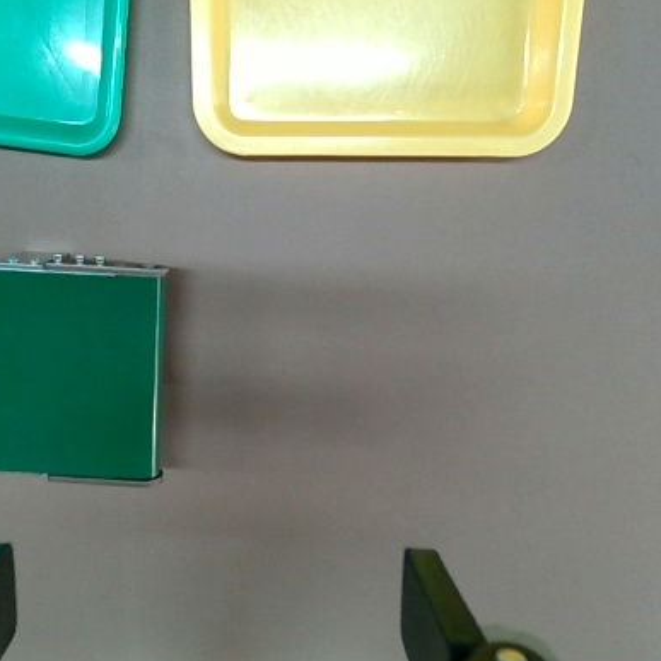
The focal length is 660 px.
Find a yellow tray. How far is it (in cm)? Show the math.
Pixel: (393, 31)
Opposite edges: (192, 34), (578, 34)
Span in the image = 578 - 192 = 386 px
Physical span ≈ 26.4 cm
Distance from the camera = focal length × physical span / span in the image = 660 × 26.4 / 386 = 45.1 cm
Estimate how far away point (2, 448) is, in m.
0.470
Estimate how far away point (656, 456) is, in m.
0.546
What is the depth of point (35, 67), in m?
0.476
